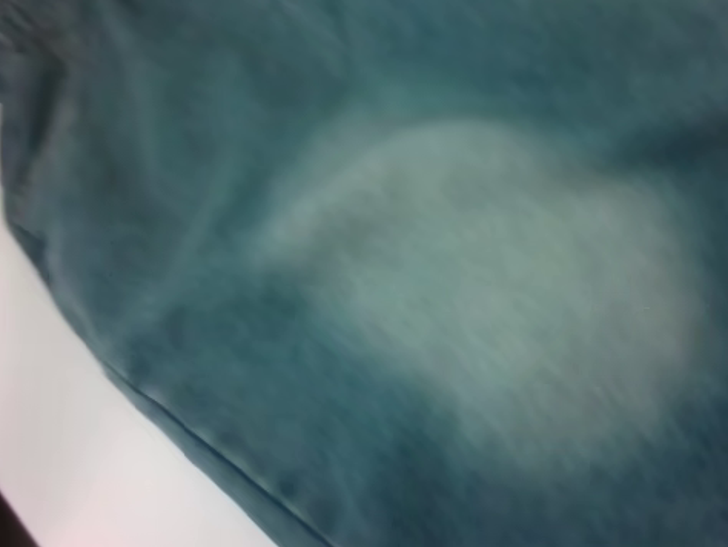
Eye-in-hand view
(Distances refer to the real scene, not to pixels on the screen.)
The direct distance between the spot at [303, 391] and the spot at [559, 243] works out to 4.1 in.
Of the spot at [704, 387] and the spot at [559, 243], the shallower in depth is the spot at [704, 387].
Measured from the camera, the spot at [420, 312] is 12.0 in away.
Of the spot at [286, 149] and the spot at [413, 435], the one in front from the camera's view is the spot at [413, 435].
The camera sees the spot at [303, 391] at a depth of 12.8 in.
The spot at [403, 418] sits 11.6 in from the camera.
